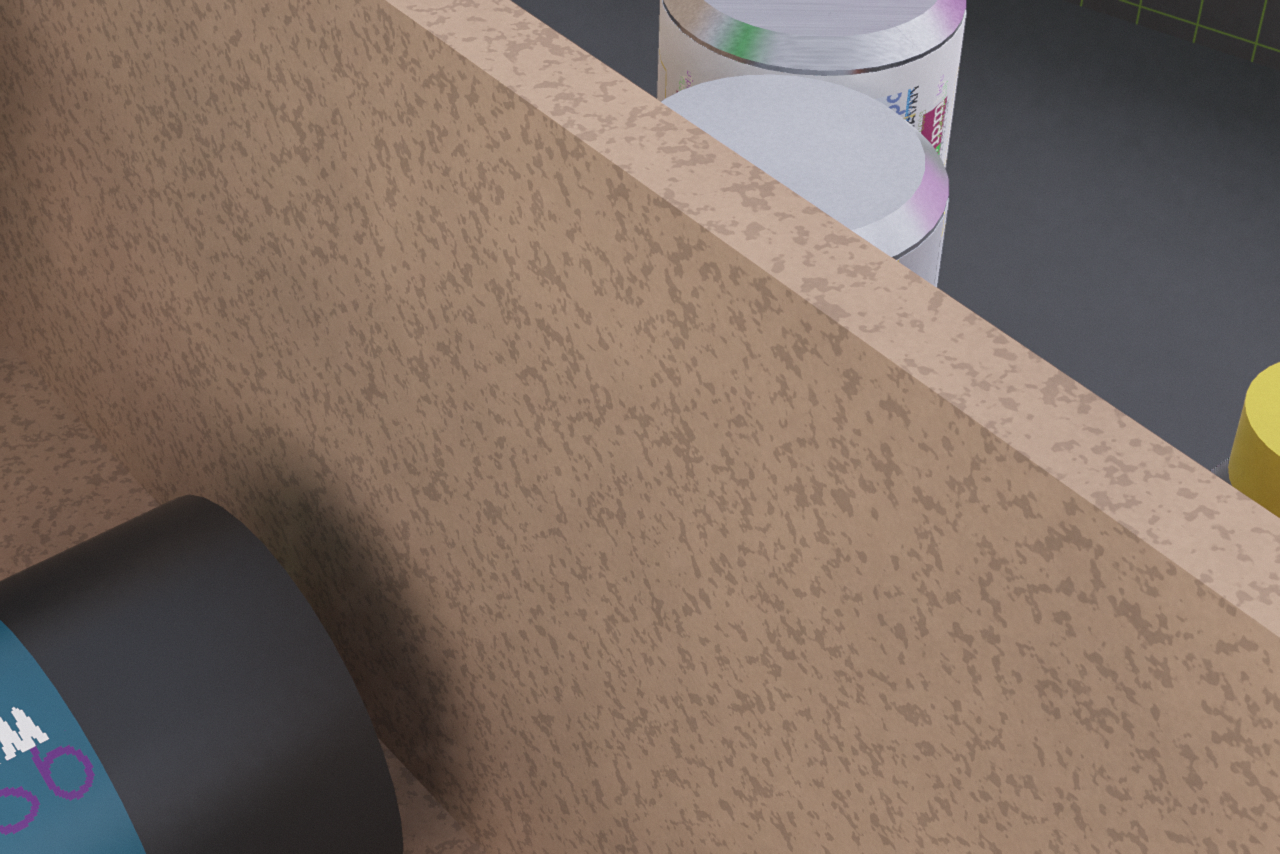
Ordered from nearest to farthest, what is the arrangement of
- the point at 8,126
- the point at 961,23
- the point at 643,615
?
the point at 643,615
the point at 961,23
the point at 8,126

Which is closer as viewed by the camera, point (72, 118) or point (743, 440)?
point (743, 440)

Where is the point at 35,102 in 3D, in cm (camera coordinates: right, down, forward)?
(-11.7, -6.3, 42.1)

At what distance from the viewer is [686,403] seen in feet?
0.903

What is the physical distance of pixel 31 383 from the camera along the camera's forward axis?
0.492 m

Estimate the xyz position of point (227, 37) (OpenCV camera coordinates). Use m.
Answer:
(-0.064, -0.061, 0.339)

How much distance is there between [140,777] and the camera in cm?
32.0

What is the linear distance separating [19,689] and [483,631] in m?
0.074

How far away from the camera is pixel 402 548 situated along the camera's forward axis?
0.367 m

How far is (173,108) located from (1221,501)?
8.30 inches

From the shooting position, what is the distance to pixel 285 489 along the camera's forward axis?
1.310ft

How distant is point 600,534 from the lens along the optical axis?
308mm

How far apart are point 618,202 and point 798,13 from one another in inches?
4.26

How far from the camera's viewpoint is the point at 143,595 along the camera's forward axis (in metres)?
0.335

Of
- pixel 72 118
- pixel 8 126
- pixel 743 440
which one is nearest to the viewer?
pixel 743 440

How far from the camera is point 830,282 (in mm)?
248

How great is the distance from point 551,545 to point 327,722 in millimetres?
47

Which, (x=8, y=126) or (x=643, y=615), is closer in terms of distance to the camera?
(x=643, y=615)

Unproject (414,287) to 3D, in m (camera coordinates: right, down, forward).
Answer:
(-0.034, -0.021, 0.323)

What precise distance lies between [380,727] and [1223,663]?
22.6 cm

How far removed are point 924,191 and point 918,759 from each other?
0.097 m

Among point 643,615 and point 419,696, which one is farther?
point 419,696

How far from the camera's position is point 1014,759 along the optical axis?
25.0cm
